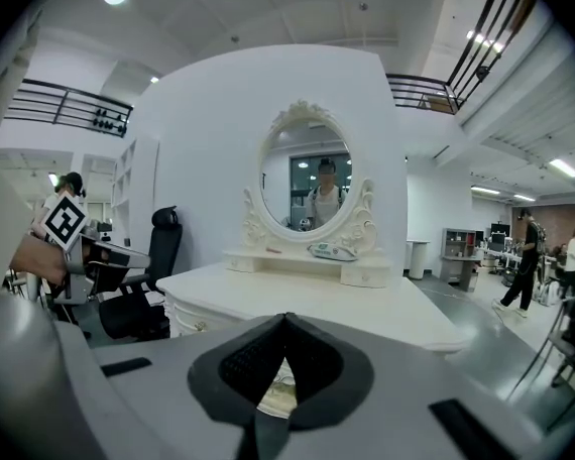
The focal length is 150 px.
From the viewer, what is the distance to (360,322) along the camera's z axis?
295 mm

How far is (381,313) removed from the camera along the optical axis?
0.320 metres

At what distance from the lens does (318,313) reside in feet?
1.141

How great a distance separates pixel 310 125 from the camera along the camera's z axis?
0.663m

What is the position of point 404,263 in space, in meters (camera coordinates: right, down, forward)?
(0.496, 0.138, 0.544)

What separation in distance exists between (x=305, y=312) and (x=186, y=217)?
3.497 ft

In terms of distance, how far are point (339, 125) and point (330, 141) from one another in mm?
84

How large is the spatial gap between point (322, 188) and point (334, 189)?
0.179ft

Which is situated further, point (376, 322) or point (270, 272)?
point (270, 272)

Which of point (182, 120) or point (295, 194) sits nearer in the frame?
point (295, 194)

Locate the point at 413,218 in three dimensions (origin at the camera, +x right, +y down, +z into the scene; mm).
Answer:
(2573, -271, 2610)

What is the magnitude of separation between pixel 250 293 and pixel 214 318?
0.136 metres

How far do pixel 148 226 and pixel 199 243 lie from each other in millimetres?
750

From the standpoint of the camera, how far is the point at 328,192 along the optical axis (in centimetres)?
65.8

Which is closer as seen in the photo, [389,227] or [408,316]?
[408,316]

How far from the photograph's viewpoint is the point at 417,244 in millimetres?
2429

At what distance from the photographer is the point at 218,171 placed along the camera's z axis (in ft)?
2.824

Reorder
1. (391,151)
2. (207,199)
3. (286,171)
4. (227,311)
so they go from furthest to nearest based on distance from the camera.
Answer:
(207,199)
(286,171)
(391,151)
(227,311)

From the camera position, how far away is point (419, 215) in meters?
2.566

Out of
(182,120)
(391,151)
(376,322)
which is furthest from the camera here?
(182,120)

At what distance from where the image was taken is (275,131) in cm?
70.7

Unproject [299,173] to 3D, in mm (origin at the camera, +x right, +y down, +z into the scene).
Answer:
(55, -273, 708)

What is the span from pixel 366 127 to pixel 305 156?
0.314 meters
